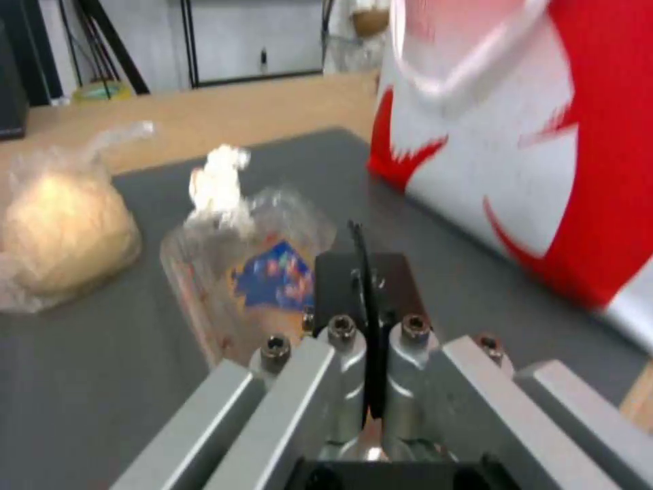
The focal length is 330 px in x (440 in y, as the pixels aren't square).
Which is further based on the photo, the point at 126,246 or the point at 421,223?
the point at 421,223

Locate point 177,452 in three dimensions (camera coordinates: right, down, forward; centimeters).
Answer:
(-2.9, 3.1, 6.3)

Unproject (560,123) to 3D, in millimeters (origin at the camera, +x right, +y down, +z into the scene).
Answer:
(147, -56, 205)

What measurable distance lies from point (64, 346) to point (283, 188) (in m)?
0.215

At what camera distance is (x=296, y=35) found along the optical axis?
2.565 meters

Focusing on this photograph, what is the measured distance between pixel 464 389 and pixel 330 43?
1902mm

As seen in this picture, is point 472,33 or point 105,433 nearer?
point 105,433

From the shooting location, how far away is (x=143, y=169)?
369mm

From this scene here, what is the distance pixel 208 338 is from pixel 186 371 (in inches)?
0.87

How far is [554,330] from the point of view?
235 mm

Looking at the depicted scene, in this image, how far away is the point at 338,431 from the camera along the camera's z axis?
94mm

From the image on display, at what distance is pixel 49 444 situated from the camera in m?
0.160

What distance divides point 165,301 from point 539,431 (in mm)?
229

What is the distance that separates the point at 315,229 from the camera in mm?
306

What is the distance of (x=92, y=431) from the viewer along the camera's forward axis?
0.544 ft

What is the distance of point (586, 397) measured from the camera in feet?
0.240

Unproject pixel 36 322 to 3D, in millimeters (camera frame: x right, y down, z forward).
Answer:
(-187, 39, 210)

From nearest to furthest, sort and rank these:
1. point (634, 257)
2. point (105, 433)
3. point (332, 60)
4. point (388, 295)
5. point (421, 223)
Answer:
point (388, 295) < point (105, 433) < point (634, 257) < point (421, 223) < point (332, 60)

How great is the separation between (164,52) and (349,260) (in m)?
2.416

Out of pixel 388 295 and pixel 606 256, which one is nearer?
pixel 388 295

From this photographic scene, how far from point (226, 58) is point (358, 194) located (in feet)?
7.597

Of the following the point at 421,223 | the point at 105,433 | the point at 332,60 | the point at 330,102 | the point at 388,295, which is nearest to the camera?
the point at 388,295

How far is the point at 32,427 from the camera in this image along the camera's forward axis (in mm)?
165
